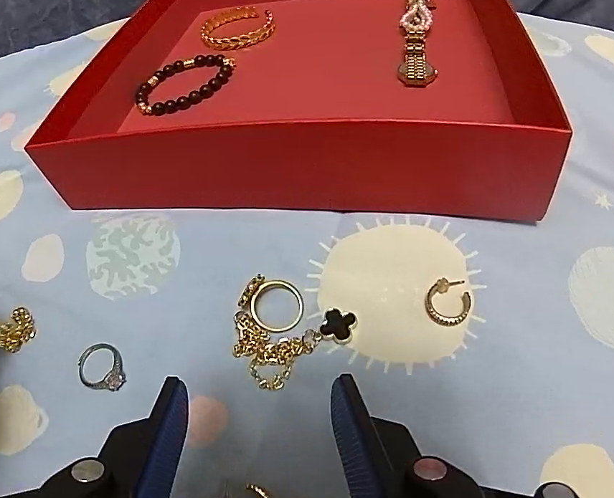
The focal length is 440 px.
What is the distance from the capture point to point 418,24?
268 millimetres

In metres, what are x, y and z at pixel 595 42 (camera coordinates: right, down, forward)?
(0.227, -0.159, 0.259)

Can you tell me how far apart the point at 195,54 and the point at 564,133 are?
0.853 feet

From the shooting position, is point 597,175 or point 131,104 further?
point 131,104

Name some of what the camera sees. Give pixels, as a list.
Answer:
- gold clover chain [281,347]
- silver ring [102,369]

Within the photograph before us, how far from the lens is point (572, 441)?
0.403 ft

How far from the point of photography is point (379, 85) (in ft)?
0.793

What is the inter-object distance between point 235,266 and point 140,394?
0.213 ft

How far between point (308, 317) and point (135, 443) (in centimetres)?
9.2

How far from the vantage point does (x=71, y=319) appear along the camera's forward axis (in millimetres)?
177

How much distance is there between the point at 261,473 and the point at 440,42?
0.269 metres

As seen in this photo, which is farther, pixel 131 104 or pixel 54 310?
pixel 131 104

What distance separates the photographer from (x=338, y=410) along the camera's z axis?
0.362ft

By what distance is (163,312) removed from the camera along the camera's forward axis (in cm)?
17.4

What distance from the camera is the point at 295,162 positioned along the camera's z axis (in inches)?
6.65

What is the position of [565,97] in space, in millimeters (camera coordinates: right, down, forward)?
(156, -90, 220)

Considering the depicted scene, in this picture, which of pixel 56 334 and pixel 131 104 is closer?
pixel 56 334

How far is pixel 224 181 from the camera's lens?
18.4 cm
